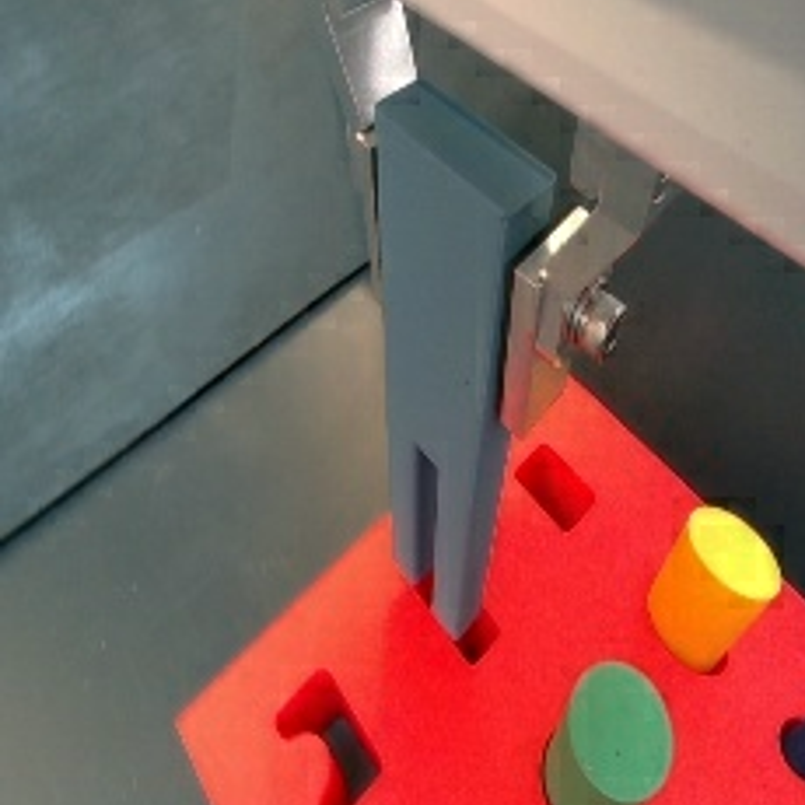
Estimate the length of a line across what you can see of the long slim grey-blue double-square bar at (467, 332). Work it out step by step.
Actual size ≈ 15.1 cm
Endpoints: (467, 113), (467, 624)
Size in pixels = 624 - 113 = 511 px
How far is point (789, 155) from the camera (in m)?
0.06
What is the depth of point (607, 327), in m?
0.10
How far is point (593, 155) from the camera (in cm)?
10.0
